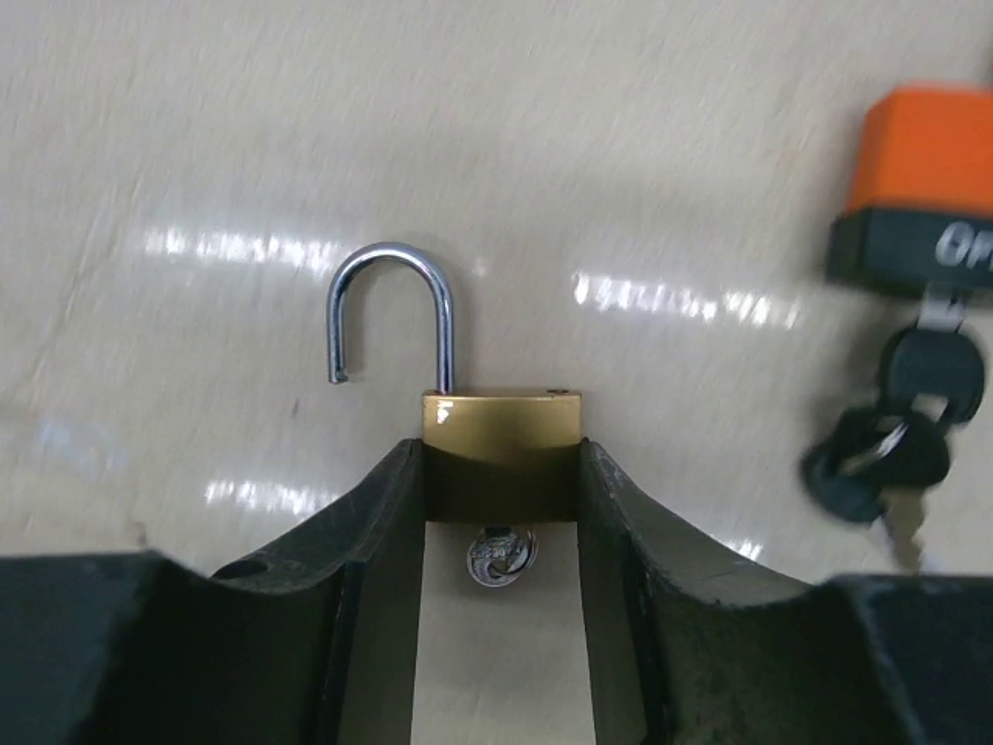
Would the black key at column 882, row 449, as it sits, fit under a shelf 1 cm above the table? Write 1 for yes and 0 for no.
0
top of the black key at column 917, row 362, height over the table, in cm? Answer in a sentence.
Measured up from the table, the highest point of the black key at column 917, row 362 is at 1.8 cm.
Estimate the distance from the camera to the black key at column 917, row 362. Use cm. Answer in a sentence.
The estimated depth of the black key at column 917, row 362 from the camera is 13.2 cm.
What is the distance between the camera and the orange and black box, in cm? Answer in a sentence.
Judging by eye, the orange and black box is 12.4 cm from the camera.
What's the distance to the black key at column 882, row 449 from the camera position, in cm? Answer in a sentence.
From the lens, the black key at column 882, row 449 is about 13.3 cm away.
